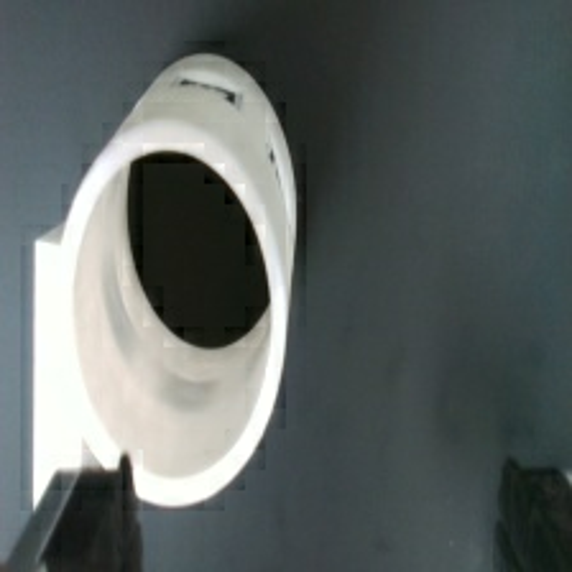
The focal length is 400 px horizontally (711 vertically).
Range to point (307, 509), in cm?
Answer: About 23.2 cm
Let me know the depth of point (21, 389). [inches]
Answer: About 8.2 in
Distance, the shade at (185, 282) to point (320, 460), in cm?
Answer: About 9.4 cm
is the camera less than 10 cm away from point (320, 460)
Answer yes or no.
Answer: No
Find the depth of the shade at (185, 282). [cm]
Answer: About 20.8 cm
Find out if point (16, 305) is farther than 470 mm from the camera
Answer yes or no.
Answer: No
